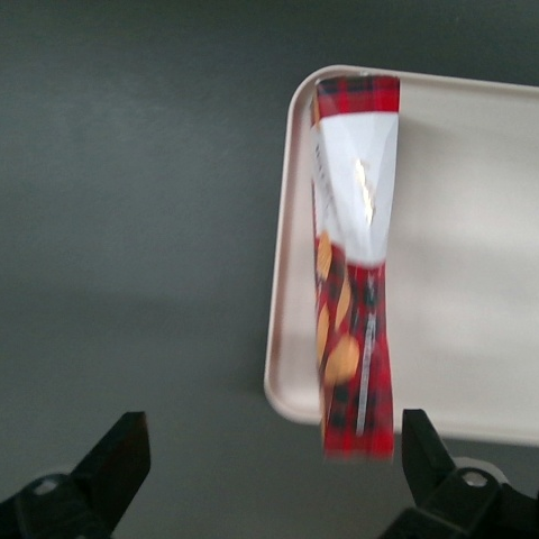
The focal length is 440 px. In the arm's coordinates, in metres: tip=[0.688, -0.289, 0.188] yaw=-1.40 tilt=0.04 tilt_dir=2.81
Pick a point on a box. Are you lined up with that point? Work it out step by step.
Box: at (356, 271)
Spot straight below the gripper: (291, 297)
Error right in the image ≈ 0.040 m
Error up in the image ≈ 0.038 m
Image right, in the arm's axes = (cos(yaw), sin(yaw)) = (cos(-1.40), sin(-1.40)) = (0.170, -0.985)
Image up, in the arm's axes = (-sin(yaw), cos(yaw)) = (0.985, 0.170)
Move = error right × image right + error up × image up = 0.040 × (0.170, -0.985) + 0.038 × (0.985, 0.170) = (0.044, -0.033) m
New position = tip + move = (0.688, -0.289) + (0.044, -0.033) = (0.732, -0.322) m
Distance to move = √(0.044² + (-0.033)²) = 0.055 m
Lined up (within 0.02 m)? 0.055 ≥ 0.02, so no
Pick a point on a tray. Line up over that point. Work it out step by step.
Tray: at (526, 258)
Spot straight below the gripper: (291, 297)
Error right in the image ≈ 0.175 m
Error up in the image ≈ 0.028 m
Image right, in the arm's axes = (cos(yaw), sin(yaw)) = (cos(-1.40), sin(-1.40)) = (0.170, -0.985)
Image up, in the arm's axes = (-sin(yaw), cos(yaw)) = (0.985, 0.170)
Move = error right × image right + error up × image up = 0.175 × (0.170, -0.985) + 0.028 × (0.985, 0.170) = (0.057, -0.168) m
New position = tip + move = (0.688, -0.289) + (0.057, -0.168) = (0.745, -0.457) m
Distance to move = √(0.057² + (-0.168)²) = 0.177 m
Already lined up (within 0.02 m)? 0.177 ≥ 0.02, so no
